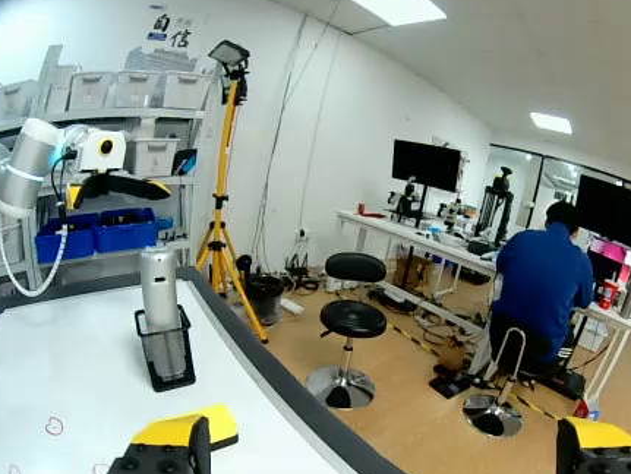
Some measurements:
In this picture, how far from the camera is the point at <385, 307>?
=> 268.3 cm
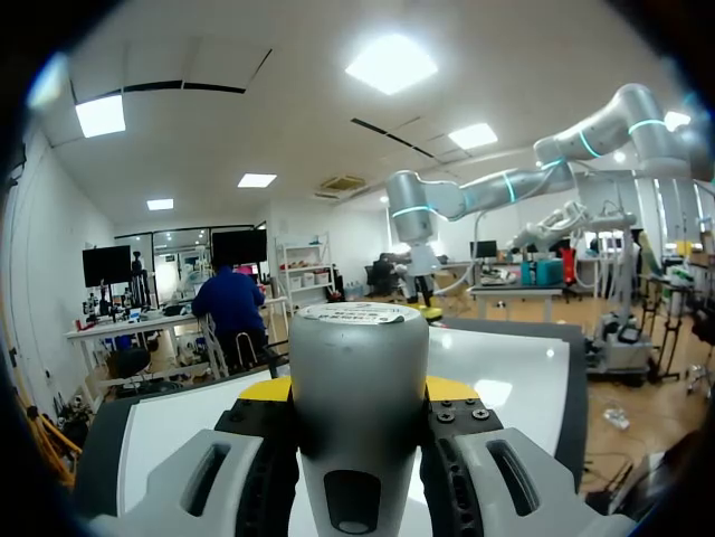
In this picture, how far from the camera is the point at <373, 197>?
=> 534.5 cm
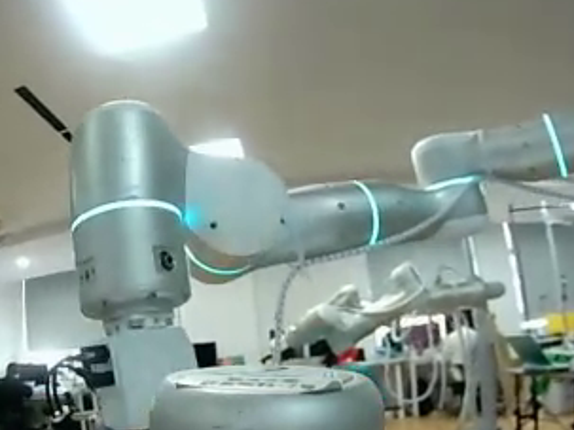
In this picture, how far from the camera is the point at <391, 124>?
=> 316.5 cm
